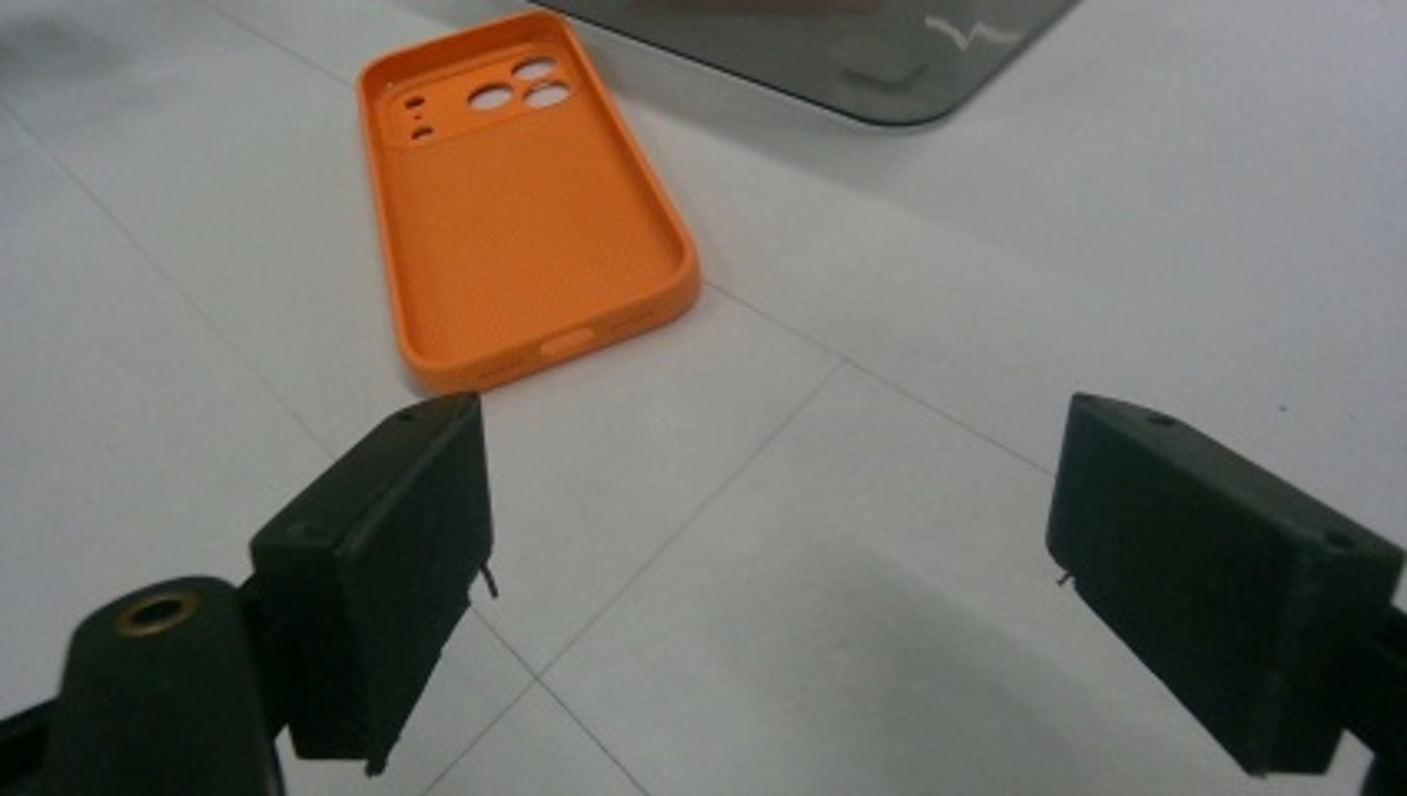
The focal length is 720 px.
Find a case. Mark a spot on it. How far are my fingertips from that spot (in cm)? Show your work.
Where the fingertips would meet: at (758, 452), depth ≈ 11.2 cm
Case: at (516, 200), depth ≈ 21.2 cm
Forward = object depth − fingertip depth = 21.2 − 11.2 = 10.0 cm
Right of the fingertips ≈ -6.3 cm
Down from the fingertips ≈ -6.7 cm
Distance = √(forward² + right² + down²) = √(10.0² + (-6.3)² + (-6.7)²) = 13.6 cm
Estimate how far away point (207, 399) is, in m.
0.184
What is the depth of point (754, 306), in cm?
17.8
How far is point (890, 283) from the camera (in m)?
0.176
